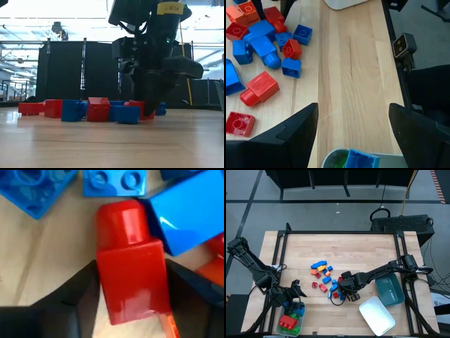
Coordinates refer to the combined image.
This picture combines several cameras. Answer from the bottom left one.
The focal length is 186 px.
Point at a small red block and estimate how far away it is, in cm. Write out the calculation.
Location: (132, 269)
Opposite edges: (122, 201), (139, 319)
Size in pixels = √((139 − 122)² + (319 − 201)²) = 119 px
Actual size ≈ 5.7 cm
Depth = focal length × actual size / size in pixels = 186 × 5.7 / 119 = 8.9 cm
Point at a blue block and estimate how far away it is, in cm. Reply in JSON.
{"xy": [197, 209], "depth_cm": 9.2}
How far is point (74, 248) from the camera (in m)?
0.115
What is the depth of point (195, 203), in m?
0.091
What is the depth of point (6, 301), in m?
0.113
